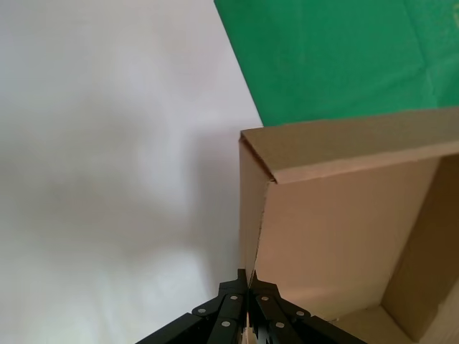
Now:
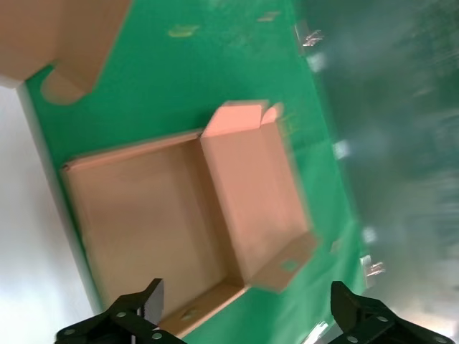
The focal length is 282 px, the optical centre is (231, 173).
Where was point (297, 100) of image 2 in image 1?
out of view
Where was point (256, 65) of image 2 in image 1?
out of view
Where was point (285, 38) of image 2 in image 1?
out of view
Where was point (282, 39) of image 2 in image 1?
out of view
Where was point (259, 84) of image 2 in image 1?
out of view
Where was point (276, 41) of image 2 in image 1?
out of view
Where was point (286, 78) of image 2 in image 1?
out of view
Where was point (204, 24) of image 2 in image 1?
out of view
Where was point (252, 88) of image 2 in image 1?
out of view
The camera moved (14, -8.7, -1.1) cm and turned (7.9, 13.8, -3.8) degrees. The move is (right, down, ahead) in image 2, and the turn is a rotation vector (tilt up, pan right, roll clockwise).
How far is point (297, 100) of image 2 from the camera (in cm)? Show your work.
Match in image 1: out of view, so can't triangulate
Depth ≈ 56.5 cm
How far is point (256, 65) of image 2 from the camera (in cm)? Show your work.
Match in image 1: out of view, so can't triangulate
Depth ≈ 50.5 cm
